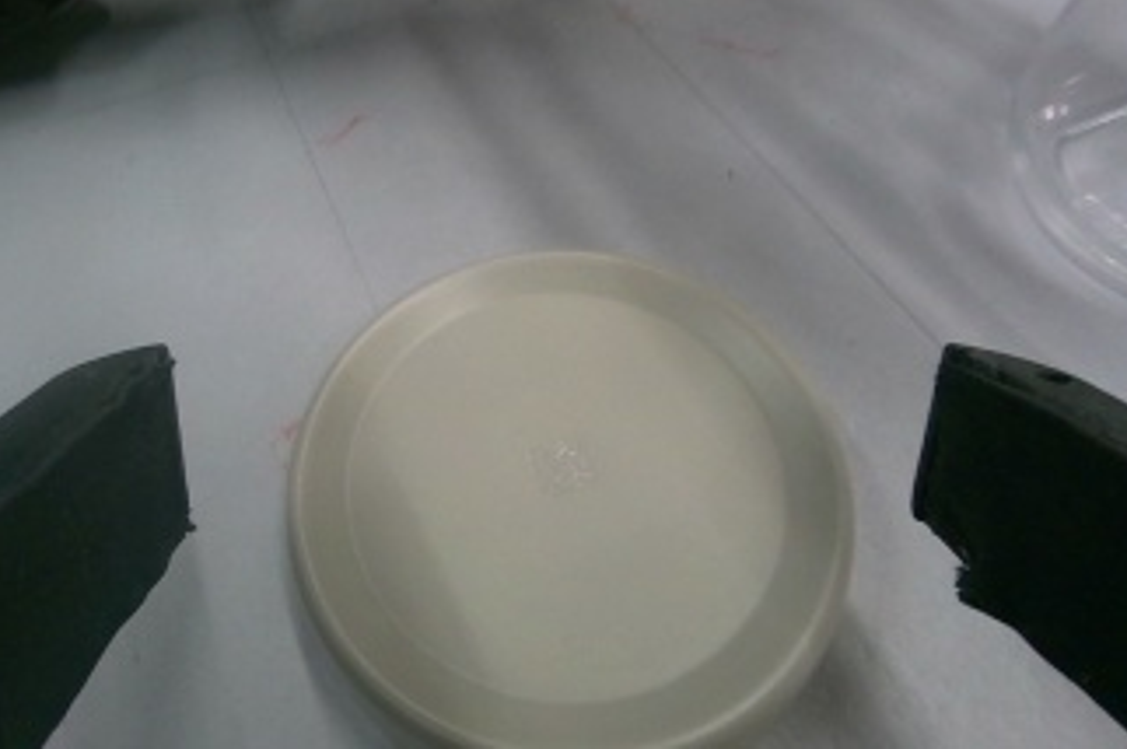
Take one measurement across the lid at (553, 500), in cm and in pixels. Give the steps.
Actual size ≈ 9.3 cm
Edges: (292, 500), (848, 500)
Size in the image = 848 - 292 = 556 px
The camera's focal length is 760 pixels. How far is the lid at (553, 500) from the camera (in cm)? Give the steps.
Depth = focal length * actual size / size in the image = 760 * 9.3 / 556 = 12.7 cm
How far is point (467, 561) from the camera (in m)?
0.125
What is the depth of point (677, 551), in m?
0.122
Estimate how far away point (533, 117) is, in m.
0.187
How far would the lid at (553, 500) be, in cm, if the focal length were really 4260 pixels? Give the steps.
Depth = focal length * actual size / size in the image = 4260 * 9.3 / 556 = 71.3 cm
